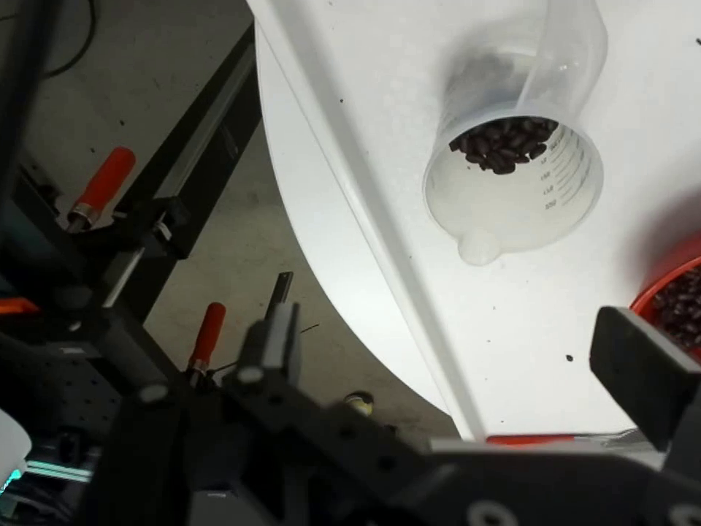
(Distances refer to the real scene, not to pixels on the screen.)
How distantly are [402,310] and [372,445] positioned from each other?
328 millimetres

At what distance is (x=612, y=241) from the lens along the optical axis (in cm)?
37.4

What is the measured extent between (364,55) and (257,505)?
10.42 inches

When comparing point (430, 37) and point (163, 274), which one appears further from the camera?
point (163, 274)

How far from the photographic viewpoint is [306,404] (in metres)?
0.11

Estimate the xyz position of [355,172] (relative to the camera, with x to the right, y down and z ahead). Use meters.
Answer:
(0.003, -0.059, 0.346)

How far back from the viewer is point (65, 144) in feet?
4.19

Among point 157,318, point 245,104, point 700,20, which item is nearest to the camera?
point 700,20

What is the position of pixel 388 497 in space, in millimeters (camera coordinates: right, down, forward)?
(5, 34, 78)

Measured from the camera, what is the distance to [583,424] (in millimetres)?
529

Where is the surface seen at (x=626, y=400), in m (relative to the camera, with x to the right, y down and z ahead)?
(0.073, 0.037, 0.143)

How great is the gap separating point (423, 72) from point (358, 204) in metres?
0.09

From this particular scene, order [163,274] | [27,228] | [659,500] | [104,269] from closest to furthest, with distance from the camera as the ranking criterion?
[659,500] → [27,228] → [104,269] → [163,274]

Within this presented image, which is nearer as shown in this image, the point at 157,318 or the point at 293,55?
the point at 293,55

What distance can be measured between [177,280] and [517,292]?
1.34 m

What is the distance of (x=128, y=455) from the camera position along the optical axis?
90 millimetres

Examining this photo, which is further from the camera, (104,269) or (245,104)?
(245,104)

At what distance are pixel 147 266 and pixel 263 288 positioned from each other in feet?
3.46

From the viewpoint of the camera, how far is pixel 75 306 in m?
0.34

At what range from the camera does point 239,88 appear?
0.68 meters

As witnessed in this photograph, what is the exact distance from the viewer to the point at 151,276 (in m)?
0.52

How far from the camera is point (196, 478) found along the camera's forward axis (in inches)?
4.36

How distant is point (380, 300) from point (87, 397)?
24.9 cm
